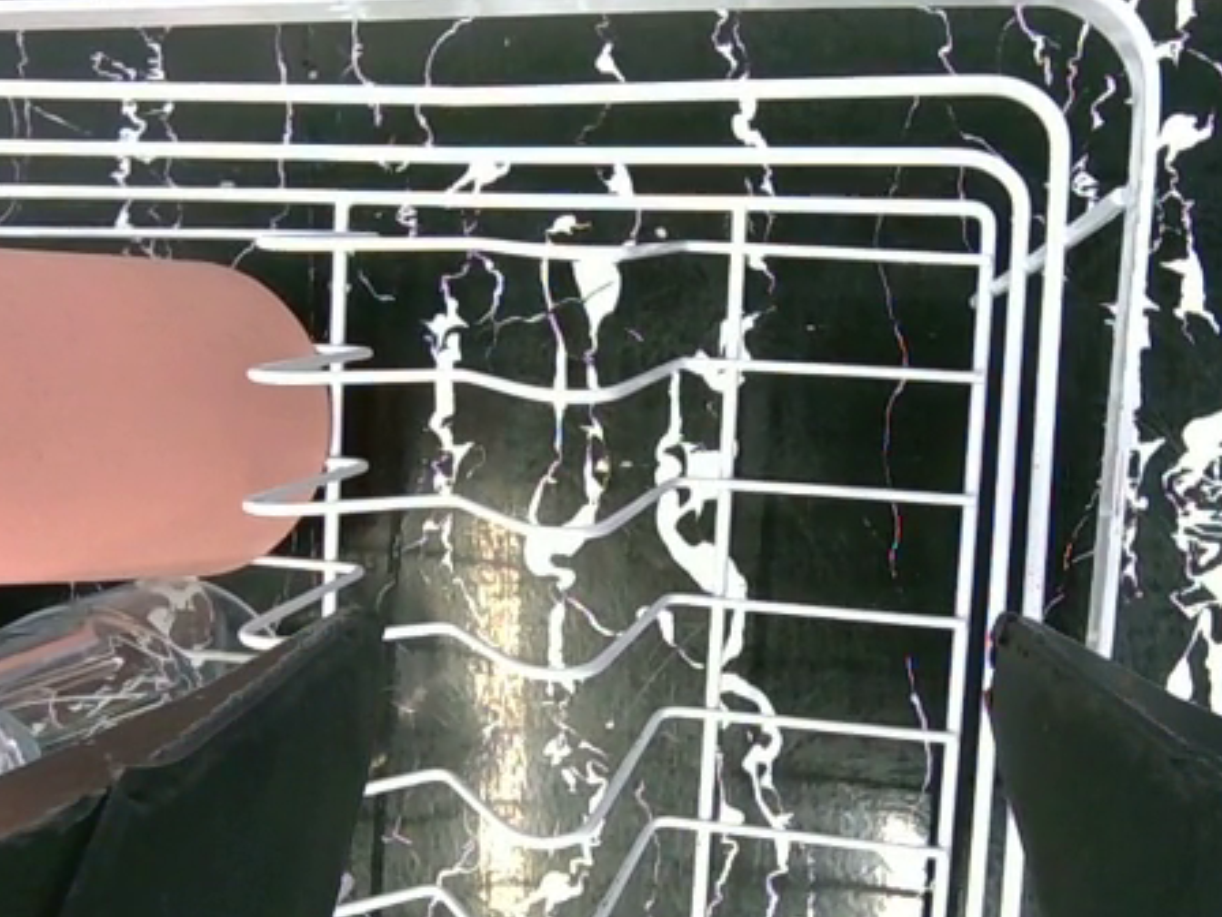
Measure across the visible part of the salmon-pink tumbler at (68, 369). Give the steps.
Actual size ≈ 7.1 cm
Opposite edges: (68, 255), (68, 579)
Size in the image = 579 - 255 = 324 px
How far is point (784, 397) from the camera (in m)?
0.29
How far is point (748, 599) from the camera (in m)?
0.30
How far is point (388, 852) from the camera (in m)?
0.32
